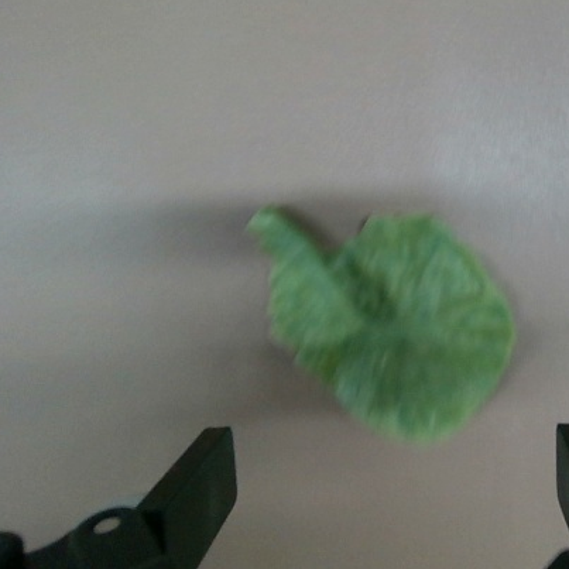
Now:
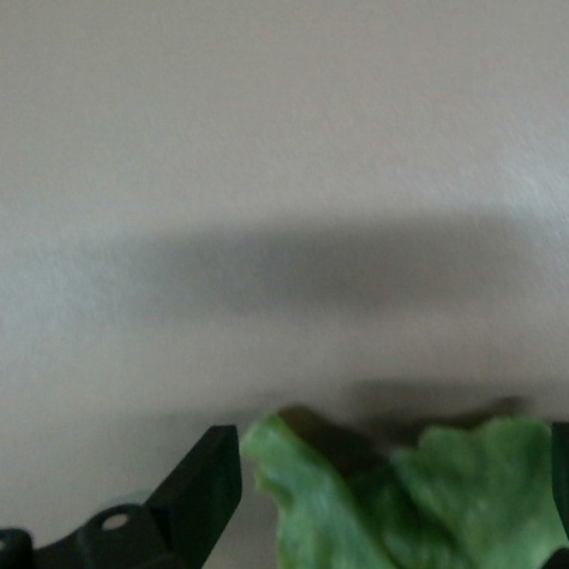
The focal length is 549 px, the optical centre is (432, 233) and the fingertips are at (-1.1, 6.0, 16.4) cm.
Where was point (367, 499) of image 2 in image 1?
[330, 262]
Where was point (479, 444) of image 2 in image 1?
[401, 222]
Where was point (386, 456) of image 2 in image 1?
[343, 240]
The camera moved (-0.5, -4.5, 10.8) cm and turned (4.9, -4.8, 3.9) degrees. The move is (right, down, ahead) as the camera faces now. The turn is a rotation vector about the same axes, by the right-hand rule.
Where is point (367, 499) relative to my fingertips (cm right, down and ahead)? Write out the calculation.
Match in image 1: (330, 262)
Lens distortion: small
With the camera's turn undone = (330, 262) rotated by (-4.9, 4.8, -3.9) degrees = (380, 314)
Parallax in y = 314 - 499 = -185 px
Pixels from centre = 314 - 233 = 81 px
Depth = (focal length * move down - pixels from centre * move ahead) / parallax = (549 * (-4.5) - 81 * 10.8) / (-185) = (-2470.5 - 874.8) / (-185) = -3345.3 / (-185) = 18.1 cm
Right of the camera = (x - centre x) * depth / focal length = (367 - 432) * 18.1 / 549 = -2.1 cm
Down from the camera = (y - centre y) * depth / focal length = (499 - 233) * 18.1 / 549 = 8.8 cm
From the fingertips = (right, down, depth) - fingertips = (-2.1, 8.8, 18.1) - (-1.1, 6.0, 16.4) = (-1.0, 2.8, 1.7) cm
Would closing now pinch that exact spot? no
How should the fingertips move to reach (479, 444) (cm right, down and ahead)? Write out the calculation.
Match in image 1: (401, 222)
Lens distortion: small
With the camera's turn undone = (401, 222) rotated by (-4.9, 4.8, -3.9) degrees = (448, 270)
Parallax in y = 270 - 444 = -174 px
Pixels from centre = 270 - 233 = 37 px
Depth = (focal length * move down - pixels from centre * move ahead) / parallax = (549 * (-4.5) - 37 * 10.8) / (-174) = (-2470.5 - 399.6) / (-174) = -2870.1 / (-174) = 16.5 cm
Right of the camera = (x - centre x) * depth / focal length = (479 - 432) * 16.5 / 549 = 1.4 cm
Down from the camera = (y - centre y) * depth / focal length = (444 - 233) * 16.5 / 549 = 6.3 cm
From the fingertips = (right, down, depth) - fingertips = (1.4, 6.3, 16.5) - (-1.1, 6.0, 16.4) = (2.5, 0.3, 0.1) cm
Would closing now pinch that exact spot? maybe
